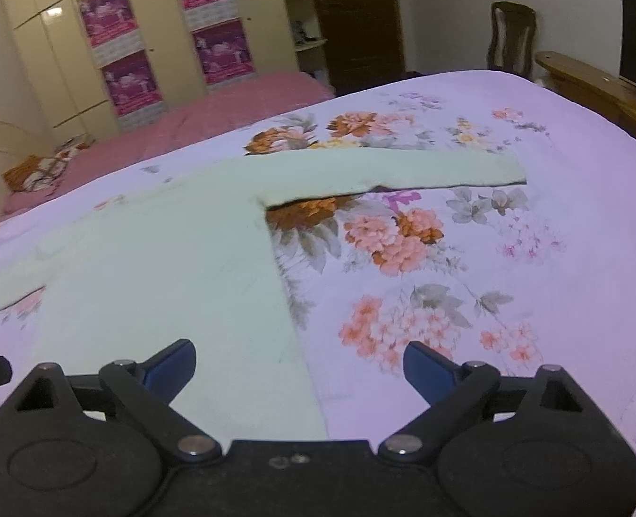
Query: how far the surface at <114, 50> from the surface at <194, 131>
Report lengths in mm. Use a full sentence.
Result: Measured point to point, the surface at <114, 50> and the surface at <194, 131> are 1412 mm apart.
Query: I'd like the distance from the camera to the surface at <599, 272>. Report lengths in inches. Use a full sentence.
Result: From where the picture was taken, the surface at <599, 272> is about 11.8 in away.
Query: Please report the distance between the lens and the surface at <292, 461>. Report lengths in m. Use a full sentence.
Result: From the lens, the surface at <292, 461> is about 0.053 m away.
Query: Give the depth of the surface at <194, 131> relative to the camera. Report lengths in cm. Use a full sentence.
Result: The camera sees the surface at <194, 131> at a depth of 152.8 cm.
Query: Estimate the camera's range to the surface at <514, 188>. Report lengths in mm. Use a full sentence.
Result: The surface at <514, 188> appears at a camera distance of 417 mm.
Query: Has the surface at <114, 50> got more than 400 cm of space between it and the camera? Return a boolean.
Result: False
